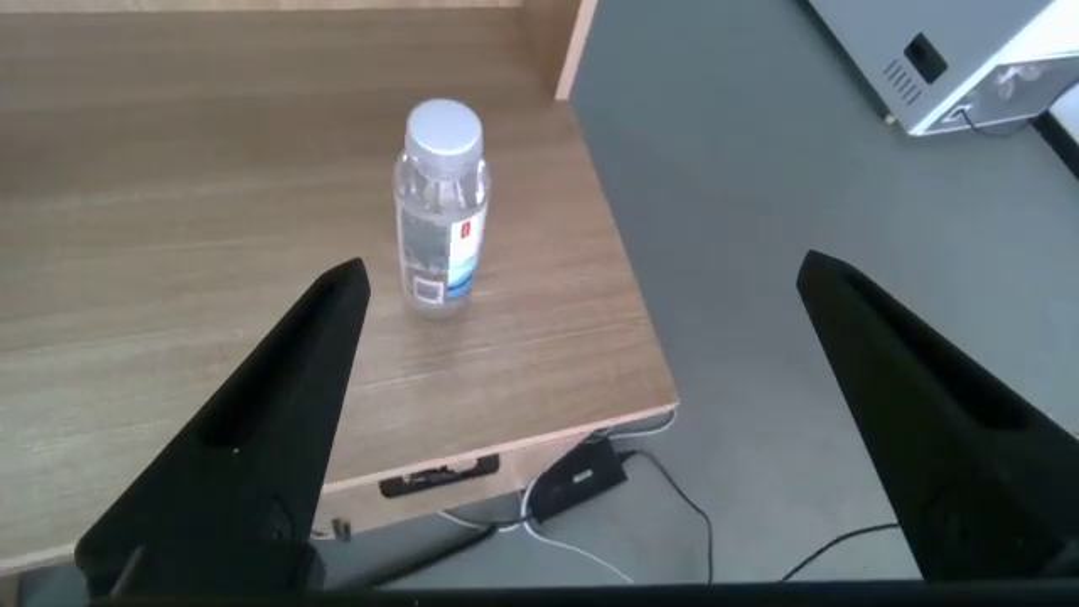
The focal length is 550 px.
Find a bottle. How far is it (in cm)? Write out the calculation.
Pixel: (440, 171)
Edge pixels: (397, 208), (486, 208)
Apparent size = 486 - 397 = 89 px
Actual size ≈ 5.3 cm
Distance = focal length * actual size / apparent size = 550 * 5.3 / 89 = 32.8 cm
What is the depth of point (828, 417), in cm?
134.5
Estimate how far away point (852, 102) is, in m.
1.83
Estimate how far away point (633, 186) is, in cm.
150.4
